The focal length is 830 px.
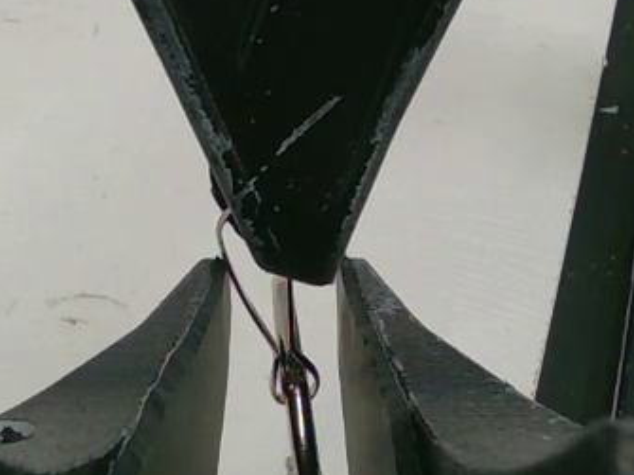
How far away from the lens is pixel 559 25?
0.563 meters

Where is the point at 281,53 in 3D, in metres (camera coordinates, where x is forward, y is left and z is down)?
(0.114, 0.005, -0.026)

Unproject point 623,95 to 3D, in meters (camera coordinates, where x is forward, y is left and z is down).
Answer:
(0.523, -0.196, -0.091)

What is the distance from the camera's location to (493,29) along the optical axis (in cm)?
56.4

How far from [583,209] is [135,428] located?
1.408ft

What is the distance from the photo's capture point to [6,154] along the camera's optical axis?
50.8cm

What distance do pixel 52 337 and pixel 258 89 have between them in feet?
1.125

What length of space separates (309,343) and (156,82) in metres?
0.227

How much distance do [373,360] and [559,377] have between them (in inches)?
13.04

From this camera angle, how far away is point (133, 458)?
0.064 metres

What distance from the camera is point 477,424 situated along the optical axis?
0.077 metres

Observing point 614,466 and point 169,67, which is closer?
point 614,466

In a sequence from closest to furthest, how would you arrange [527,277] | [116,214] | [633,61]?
[527,277], [116,214], [633,61]

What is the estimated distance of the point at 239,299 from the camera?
0.437 metres

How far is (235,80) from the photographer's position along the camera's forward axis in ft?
0.383

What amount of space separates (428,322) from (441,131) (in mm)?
137

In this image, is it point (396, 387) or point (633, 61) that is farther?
point (633, 61)

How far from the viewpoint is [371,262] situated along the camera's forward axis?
1.469ft

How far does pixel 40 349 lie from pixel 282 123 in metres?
0.341

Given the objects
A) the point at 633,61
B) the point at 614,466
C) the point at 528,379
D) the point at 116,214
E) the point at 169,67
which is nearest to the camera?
the point at 614,466

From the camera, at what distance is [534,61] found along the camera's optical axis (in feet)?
1.777

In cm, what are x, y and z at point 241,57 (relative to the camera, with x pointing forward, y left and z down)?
(11.5, 1.1, -2.6)

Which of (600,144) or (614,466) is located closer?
(614,466)
